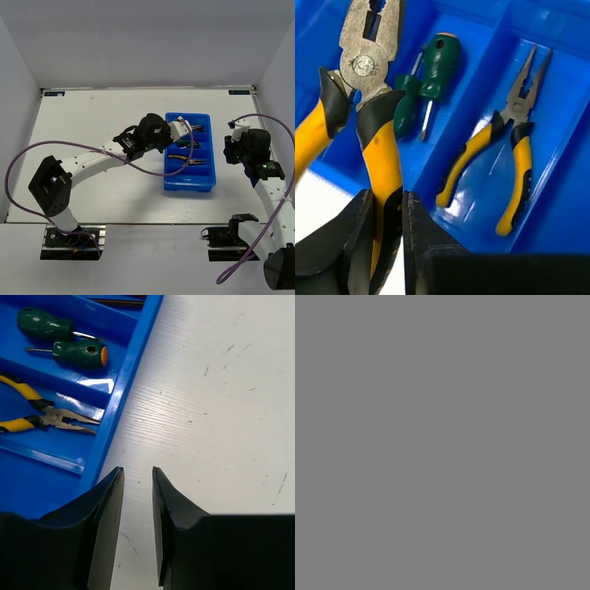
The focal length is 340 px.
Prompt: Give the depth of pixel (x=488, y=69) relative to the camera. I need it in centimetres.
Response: 30.1 cm.

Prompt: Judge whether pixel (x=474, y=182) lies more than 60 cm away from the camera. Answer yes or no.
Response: No.

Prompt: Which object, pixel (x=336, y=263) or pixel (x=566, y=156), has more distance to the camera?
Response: Pixel (x=566, y=156).

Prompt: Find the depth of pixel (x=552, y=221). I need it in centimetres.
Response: 29.0 cm.

